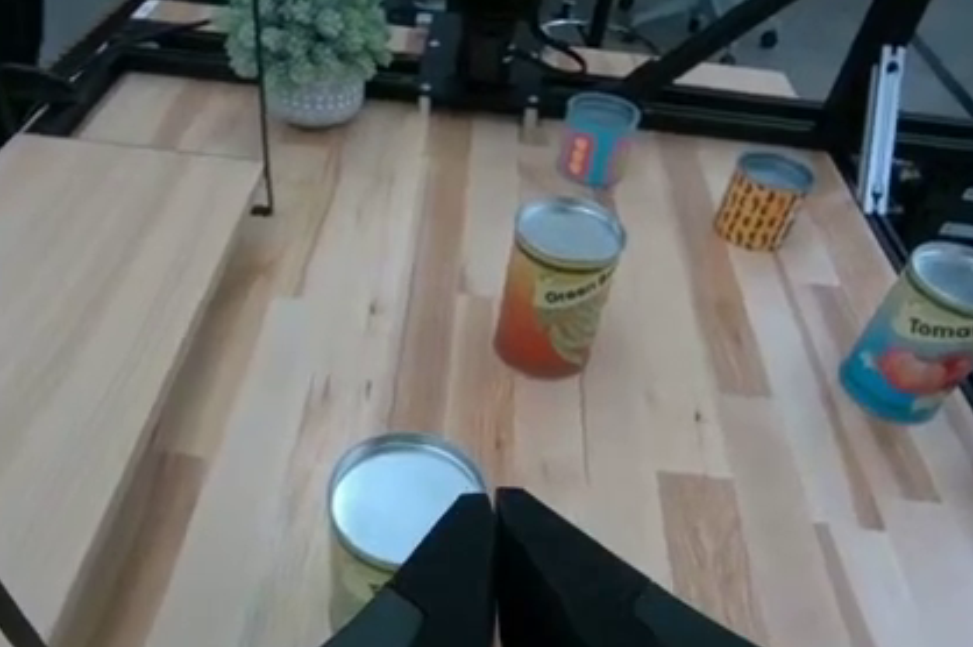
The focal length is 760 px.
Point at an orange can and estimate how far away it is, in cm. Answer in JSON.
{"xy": [569, 231], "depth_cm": 45.1}
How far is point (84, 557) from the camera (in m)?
0.337
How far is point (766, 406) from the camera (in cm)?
50.1
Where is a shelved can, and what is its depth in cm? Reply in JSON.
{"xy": [957, 294], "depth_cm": 44.6}
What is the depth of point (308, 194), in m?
0.630
